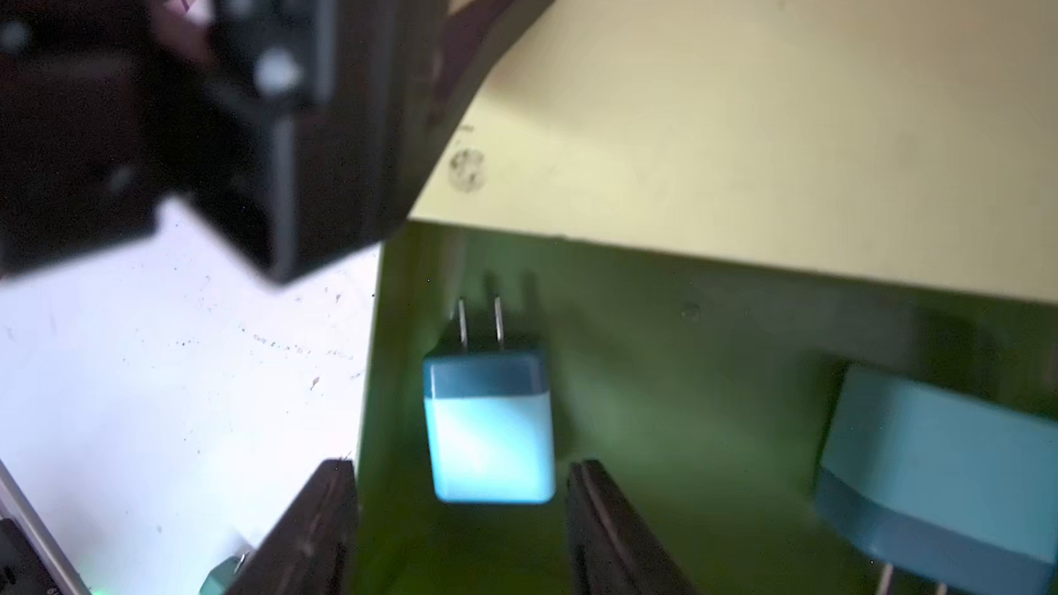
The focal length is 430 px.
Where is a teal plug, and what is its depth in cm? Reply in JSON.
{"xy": [488, 429], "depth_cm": 13.9}
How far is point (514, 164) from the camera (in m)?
0.10
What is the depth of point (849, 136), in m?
0.09
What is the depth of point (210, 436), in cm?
33.7
